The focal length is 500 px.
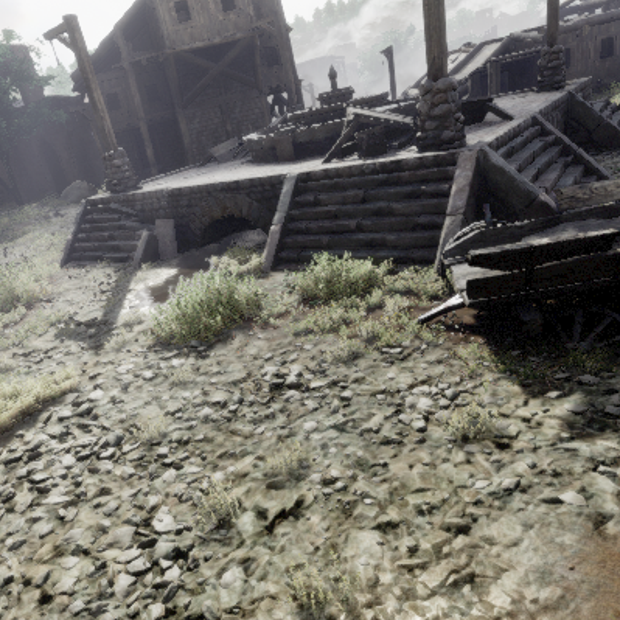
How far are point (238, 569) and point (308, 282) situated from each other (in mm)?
5747

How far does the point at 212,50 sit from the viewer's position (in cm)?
2866

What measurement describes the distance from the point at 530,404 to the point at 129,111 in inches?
1246

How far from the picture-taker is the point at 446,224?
8.61 meters

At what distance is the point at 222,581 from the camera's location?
342 cm

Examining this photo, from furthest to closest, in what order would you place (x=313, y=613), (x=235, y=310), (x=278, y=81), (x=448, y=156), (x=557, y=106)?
(x=278, y=81), (x=557, y=106), (x=448, y=156), (x=235, y=310), (x=313, y=613)

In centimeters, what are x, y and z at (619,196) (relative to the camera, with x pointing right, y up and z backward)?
(390, 141, -690)

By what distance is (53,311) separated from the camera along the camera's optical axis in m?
9.73

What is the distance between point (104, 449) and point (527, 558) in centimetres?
409

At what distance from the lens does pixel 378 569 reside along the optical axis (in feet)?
11.1

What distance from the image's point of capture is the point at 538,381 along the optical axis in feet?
17.0

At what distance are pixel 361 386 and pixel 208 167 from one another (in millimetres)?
14356

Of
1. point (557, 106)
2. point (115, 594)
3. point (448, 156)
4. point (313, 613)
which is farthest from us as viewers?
point (557, 106)

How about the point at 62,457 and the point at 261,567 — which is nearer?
the point at 261,567

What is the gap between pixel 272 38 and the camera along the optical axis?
2958 centimetres

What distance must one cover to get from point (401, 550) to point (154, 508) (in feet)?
7.19

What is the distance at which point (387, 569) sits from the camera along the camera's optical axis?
3366 mm

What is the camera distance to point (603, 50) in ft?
100

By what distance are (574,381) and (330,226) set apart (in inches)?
231

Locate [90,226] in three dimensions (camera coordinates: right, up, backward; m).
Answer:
(-6.64, 2.49, -14.67)

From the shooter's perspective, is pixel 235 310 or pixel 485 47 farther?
pixel 485 47

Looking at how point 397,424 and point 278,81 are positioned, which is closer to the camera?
point 397,424

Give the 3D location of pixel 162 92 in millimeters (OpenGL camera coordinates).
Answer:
(-9124, 13133, -30760)
